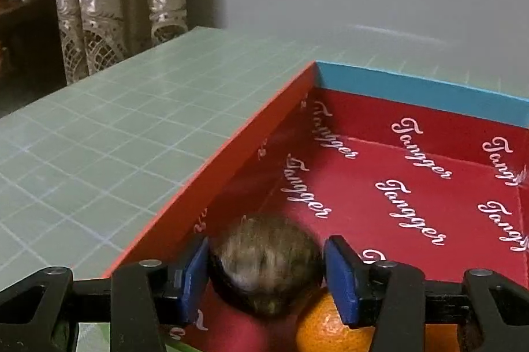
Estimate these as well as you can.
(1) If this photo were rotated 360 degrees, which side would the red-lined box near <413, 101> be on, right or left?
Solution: right
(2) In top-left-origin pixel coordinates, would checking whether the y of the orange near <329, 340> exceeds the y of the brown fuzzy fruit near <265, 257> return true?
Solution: yes
